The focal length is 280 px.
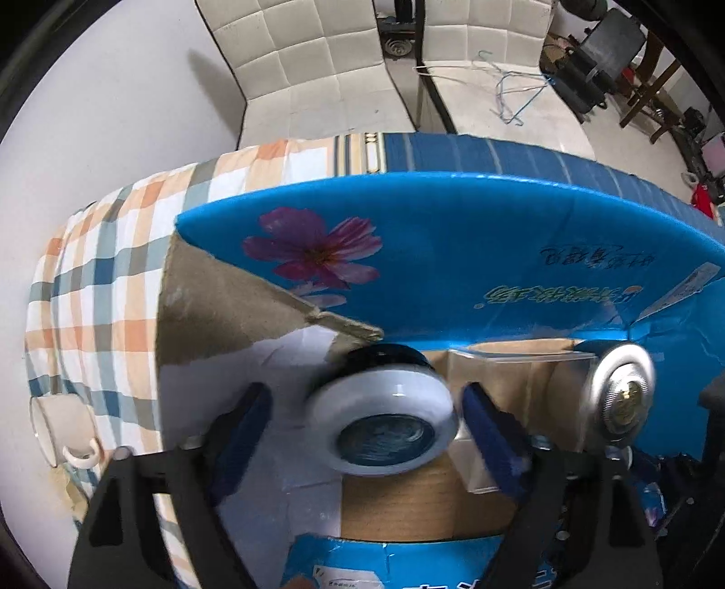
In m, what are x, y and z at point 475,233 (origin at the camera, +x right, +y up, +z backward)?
(0.032, 0.022, -0.076)

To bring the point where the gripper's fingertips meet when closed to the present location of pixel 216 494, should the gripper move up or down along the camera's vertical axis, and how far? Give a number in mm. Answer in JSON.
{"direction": "down", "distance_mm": 19}

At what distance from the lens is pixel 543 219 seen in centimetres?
6.7

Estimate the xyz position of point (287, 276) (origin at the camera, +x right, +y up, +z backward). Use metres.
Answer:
(-0.029, 0.012, -0.099)

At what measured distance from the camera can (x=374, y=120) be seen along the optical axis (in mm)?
509

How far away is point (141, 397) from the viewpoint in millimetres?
178

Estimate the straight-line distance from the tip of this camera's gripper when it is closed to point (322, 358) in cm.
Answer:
2.6

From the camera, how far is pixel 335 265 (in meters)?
0.094

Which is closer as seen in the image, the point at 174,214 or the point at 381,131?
the point at 174,214

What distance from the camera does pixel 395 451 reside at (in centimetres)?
12.2

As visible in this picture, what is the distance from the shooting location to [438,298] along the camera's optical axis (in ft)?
0.378

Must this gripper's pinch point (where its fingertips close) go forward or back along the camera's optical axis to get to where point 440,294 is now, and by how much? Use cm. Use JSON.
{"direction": "back", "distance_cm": 1.9}

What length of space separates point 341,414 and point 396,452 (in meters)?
0.037

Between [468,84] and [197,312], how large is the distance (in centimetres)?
76.9

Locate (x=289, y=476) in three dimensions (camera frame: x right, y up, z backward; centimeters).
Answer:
(-4.3, -9.5, -13.1)

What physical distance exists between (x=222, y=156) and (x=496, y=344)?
0.265 m

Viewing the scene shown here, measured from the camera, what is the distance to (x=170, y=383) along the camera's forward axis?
0.235 feet

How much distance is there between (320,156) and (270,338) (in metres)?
0.140

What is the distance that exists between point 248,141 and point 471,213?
69.5cm

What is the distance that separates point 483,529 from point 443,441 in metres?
0.112

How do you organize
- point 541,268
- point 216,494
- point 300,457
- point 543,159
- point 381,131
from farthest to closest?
point 381,131 → point 543,159 → point 300,457 → point 541,268 → point 216,494

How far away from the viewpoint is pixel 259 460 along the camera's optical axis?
11.2 cm

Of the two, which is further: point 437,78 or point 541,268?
point 437,78

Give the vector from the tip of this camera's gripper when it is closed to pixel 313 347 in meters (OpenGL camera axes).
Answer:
(-0.026, 0.015, -0.005)

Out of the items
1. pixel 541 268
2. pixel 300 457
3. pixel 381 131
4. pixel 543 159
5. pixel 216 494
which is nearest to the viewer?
pixel 216 494

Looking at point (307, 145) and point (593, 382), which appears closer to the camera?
point (593, 382)

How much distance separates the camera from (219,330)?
9.3 cm
